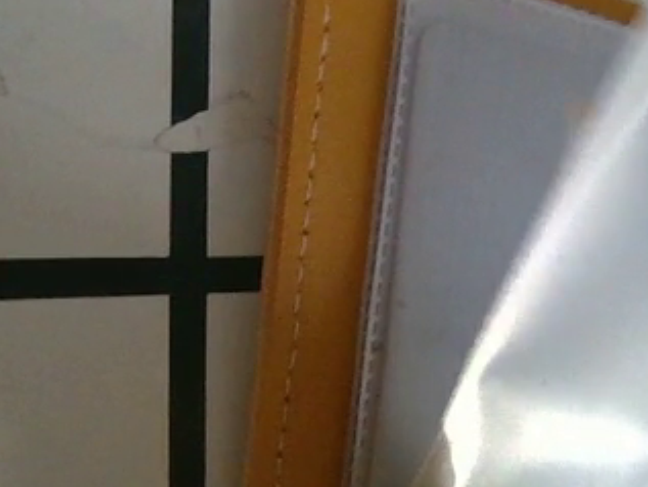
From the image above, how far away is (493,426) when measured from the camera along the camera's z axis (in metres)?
0.097

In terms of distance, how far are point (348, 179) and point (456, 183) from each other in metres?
0.013

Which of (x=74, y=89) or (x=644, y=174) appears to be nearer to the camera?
(x=74, y=89)

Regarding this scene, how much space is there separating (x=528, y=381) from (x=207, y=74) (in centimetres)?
5.2

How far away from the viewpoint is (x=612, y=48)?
0.101 metres

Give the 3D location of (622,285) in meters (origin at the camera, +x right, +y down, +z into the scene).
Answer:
(0.040, 0.006, 0.104)

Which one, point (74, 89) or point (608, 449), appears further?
point (608, 449)

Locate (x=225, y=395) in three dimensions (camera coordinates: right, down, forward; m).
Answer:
(-0.011, 0.017, 0.092)

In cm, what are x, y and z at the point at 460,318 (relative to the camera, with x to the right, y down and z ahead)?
(1.6, 0.9, 9.3)

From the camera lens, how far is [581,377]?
102mm

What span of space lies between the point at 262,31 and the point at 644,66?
5.1 centimetres

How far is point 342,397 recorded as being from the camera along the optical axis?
9.0cm

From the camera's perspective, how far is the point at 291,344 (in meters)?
0.087

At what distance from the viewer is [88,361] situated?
86 mm

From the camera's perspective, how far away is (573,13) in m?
0.099

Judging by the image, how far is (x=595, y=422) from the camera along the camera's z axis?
10.3cm

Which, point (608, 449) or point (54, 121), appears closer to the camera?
point (54, 121)

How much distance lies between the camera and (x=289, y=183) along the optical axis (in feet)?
0.282

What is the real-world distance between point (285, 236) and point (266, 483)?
26 millimetres

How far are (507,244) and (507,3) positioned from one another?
0.095ft

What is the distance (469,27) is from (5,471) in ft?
0.223
